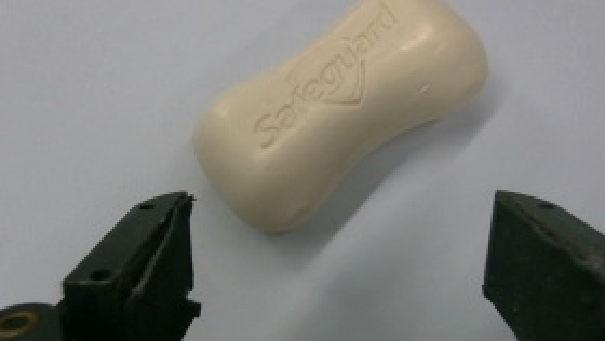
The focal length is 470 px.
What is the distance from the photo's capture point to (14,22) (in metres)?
0.22

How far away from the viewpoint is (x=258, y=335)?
0.14 metres

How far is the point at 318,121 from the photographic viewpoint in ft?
0.43

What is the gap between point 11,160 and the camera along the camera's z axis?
192 mm

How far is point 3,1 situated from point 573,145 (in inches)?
10.12

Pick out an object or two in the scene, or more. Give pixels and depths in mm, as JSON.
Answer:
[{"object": "soap bar", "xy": [342, 104], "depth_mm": 133}]

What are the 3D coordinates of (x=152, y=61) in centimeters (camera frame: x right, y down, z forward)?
(-6.2, -4.5, 19.5)

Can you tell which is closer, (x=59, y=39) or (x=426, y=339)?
(x=426, y=339)

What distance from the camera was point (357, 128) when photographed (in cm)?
13.4

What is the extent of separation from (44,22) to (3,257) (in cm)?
11.1

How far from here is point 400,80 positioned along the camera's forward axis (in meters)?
0.14

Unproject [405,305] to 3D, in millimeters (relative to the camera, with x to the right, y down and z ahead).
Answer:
(30, 40, 138)

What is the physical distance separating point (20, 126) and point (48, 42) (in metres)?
0.04

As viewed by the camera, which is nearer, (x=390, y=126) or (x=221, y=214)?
(x=390, y=126)

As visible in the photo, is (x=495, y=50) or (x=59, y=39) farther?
(x=59, y=39)

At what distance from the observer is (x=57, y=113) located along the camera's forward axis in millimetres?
196

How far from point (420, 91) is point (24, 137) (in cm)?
16.1

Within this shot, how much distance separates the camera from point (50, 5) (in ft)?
0.73
